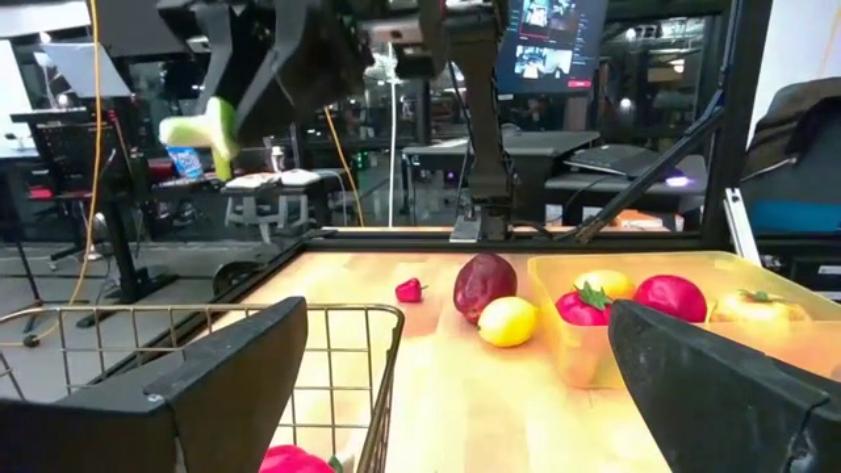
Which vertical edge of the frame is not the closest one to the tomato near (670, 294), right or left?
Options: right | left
left
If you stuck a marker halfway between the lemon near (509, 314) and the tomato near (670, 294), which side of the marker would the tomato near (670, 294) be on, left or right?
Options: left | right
right
